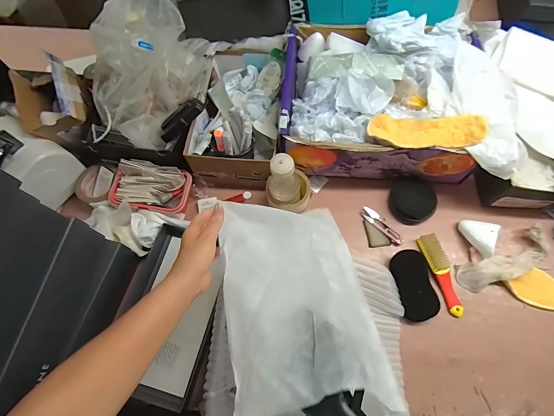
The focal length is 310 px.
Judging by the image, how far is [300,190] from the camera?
61.1 centimetres

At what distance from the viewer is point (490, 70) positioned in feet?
1.844

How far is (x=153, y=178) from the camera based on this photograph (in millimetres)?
648

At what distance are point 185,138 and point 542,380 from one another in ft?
2.588

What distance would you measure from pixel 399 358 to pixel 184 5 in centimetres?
81.9

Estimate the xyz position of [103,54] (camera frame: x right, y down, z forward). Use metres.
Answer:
(-0.332, -0.291, 0.586)

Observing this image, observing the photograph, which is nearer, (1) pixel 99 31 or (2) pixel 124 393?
(2) pixel 124 393

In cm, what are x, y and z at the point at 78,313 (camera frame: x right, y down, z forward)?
(-33.4, 17.7, 51.7)

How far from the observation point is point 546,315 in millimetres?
572

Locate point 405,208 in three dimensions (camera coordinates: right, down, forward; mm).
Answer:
(274, 0, 653)

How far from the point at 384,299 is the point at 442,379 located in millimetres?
163

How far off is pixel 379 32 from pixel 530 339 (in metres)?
0.652

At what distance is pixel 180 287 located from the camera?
0.392 m

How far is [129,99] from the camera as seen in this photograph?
63.1cm

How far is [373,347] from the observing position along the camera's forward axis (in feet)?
1.191

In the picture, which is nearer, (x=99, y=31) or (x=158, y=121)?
(x=99, y=31)

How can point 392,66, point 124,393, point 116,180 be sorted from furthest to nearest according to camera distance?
point 116,180 → point 392,66 → point 124,393

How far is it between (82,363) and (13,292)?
0.595 ft

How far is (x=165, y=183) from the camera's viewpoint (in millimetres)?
648

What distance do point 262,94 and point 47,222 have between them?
0.470m

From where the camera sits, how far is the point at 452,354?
0.548 metres

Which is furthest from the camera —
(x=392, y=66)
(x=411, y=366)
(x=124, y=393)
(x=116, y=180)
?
(x=116, y=180)

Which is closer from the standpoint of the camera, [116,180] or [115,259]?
[115,259]
